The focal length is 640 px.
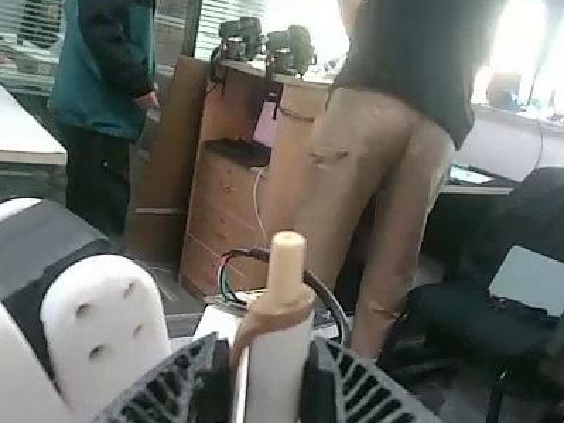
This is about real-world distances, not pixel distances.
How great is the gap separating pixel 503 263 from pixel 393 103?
0.57 m

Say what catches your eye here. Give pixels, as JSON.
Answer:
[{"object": "white pen", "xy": [280, 286]}]

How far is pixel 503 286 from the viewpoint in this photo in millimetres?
1573

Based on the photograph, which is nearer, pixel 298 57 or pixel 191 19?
pixel 298 57

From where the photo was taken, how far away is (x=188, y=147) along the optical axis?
2069 mm

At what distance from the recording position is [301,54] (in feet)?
5.79

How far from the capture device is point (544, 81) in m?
2.49

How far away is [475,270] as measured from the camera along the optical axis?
5.596ft

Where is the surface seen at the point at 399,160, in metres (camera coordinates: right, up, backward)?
(0.243, 0.105, -1.329)

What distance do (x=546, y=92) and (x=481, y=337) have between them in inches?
54.35

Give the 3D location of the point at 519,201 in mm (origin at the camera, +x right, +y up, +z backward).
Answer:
(628, 26, -1686)

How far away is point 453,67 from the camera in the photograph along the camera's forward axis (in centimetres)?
126.3

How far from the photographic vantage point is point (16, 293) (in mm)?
111

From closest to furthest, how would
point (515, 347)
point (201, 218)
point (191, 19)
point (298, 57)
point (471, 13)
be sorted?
1. point (471, 13)
2. point (515, 347)
3. point (298, 57)
4. point (201, 218)
5. point (191, 19)

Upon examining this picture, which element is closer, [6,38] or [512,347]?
[512,347]

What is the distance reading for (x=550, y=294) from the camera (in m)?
1.49

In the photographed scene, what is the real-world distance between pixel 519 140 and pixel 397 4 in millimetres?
1123

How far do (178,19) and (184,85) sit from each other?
22.48 inches
